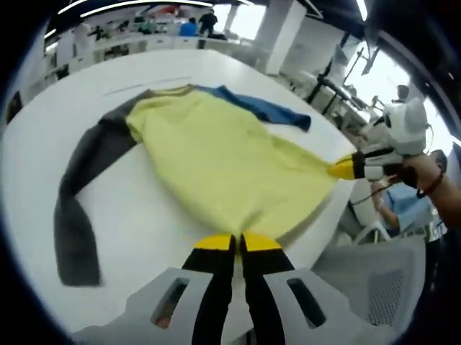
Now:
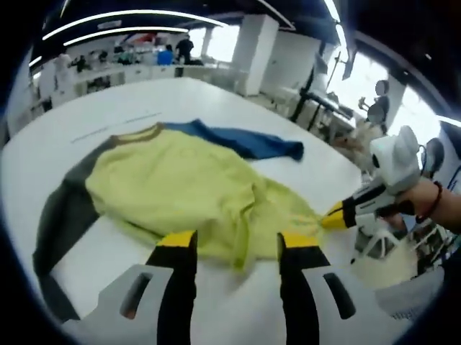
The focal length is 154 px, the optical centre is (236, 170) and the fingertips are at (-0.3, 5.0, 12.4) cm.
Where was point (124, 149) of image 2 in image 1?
[158, 100]
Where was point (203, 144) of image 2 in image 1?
[227, 104]
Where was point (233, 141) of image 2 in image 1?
[252, 106]
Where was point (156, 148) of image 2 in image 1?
[187, 102]
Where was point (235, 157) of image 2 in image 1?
[253, 117]
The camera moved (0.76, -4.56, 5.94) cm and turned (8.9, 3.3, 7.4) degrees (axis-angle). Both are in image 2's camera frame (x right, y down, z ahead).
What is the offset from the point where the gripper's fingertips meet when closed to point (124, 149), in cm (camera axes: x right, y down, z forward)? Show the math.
Match in image 1: (158, 100)
Lens distortion: too large to triangulate
Depth ~ 23.1 cm
Right of the camera ~ -21.0 cm
Down from the camera ~ -3.9 cm
From the fingertips = (right, down, depth) - fingertips = (-21.0, -3.9, 23.1) - (-0.3, 5.0, 12.4) = (-20.7, -8.9, 10.7) cm
Between the fingers? no
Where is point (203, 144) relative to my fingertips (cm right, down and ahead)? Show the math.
Match in image 1: (227, 104)
Lens distortion: too large to triangulate
Depth ~ 30.0 cm
Right of the camera ~ -6.6 cm
Down from the camera ~ -5.3 cm
From the fingertips = (right, down, depth) - fingertips = (-6.6, -5.3, 30.0) - (-0.3, 5.0, 12.4) = (-6.3, -10.3, 17.6) cm
Between the fingers? no
